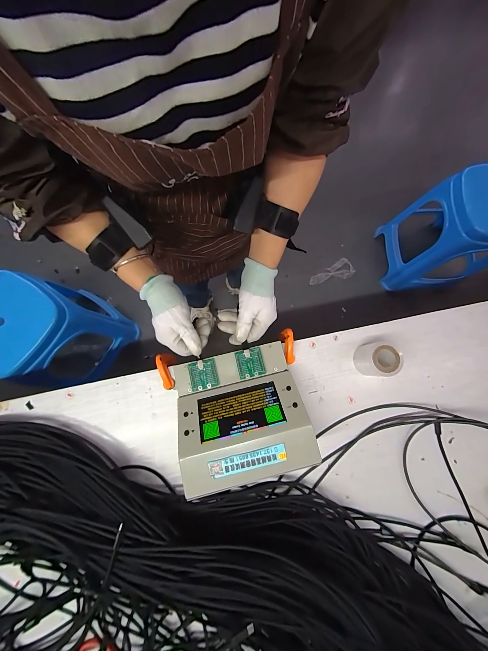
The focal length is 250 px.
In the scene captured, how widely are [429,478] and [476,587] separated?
149 millimetres

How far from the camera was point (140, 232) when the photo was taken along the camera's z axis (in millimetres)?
309

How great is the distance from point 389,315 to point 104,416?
1353 mm

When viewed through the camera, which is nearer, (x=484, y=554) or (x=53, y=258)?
(x=484, y=554)

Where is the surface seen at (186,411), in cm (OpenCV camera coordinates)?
(-7.8, 11.8, 34.2)

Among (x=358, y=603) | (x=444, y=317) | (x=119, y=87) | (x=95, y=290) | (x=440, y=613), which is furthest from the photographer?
(x=95, y=290)

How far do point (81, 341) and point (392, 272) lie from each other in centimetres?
144.4

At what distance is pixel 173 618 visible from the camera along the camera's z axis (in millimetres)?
334

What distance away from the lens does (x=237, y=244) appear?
1.704ft

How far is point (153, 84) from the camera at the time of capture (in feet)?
0.557

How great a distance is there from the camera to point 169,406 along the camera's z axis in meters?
0.390

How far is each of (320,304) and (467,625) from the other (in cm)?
126.5

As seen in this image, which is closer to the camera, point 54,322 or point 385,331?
point 385,331

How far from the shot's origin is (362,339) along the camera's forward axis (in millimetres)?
413

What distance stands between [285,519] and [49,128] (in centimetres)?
47.1

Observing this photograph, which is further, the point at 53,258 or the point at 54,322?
the point at 53,258

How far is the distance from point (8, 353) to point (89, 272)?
0.596 metres

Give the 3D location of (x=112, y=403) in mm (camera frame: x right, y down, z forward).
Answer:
(-206, 122, 389)

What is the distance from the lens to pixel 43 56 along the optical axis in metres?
0.139

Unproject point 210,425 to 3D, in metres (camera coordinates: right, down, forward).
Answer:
(-0.045, 0.132, 0.328)

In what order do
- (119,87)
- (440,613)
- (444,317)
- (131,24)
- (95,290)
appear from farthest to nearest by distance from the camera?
(95,290) > (444,317) > (440,613) > (119,87) > (131,24)

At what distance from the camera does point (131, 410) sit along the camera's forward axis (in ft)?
1.272

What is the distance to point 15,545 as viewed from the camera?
30.5 centimetres
